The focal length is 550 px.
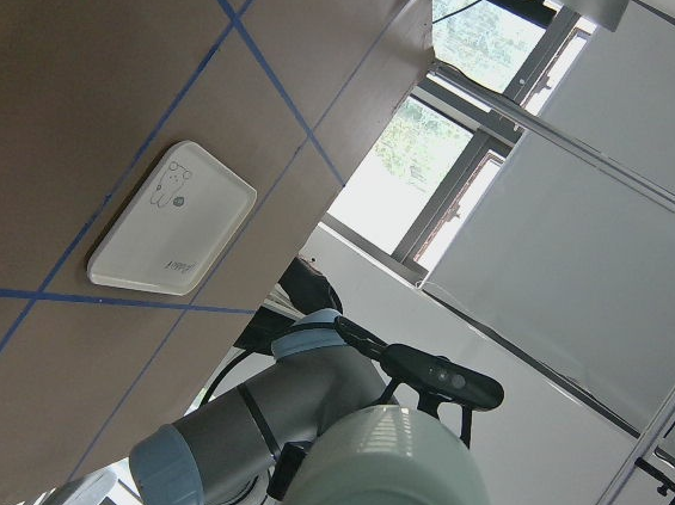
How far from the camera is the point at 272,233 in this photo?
118.4 cm

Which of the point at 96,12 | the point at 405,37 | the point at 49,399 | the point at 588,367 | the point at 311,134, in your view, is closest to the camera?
the point at 96,12

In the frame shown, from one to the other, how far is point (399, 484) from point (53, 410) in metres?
0.831

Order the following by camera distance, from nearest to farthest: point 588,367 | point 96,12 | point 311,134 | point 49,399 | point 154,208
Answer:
1. point 96,12
2. point 154,208
3. point 49,399
4. point 311,134
5. point 588,367

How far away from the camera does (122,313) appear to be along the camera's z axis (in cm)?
84.6

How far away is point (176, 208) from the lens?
0.791 metres

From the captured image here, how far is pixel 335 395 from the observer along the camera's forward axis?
19.30 inches

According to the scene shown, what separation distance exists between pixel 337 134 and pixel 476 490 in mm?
1018

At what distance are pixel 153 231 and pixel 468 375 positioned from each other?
534 mm

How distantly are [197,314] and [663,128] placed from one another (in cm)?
239.3

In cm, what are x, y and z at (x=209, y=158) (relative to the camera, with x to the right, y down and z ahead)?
(-17.7, -13.1, 76.9)

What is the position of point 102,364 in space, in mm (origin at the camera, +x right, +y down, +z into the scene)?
(-375, 179, 888)

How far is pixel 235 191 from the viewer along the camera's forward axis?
0.913 meters

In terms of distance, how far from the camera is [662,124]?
2.542 meters

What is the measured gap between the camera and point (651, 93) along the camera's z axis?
2569mm

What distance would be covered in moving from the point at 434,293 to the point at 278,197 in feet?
5.557

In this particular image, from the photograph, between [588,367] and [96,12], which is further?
[588,367]

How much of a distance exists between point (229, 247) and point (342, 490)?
903 millimetres

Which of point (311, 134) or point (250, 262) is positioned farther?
point (250, 262)

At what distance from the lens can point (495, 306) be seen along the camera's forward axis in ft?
8.484

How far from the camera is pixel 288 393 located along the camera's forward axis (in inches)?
19.31

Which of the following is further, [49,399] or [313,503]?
[49,399]

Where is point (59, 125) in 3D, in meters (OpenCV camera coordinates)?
(-0.264, -0.120, 0.527)
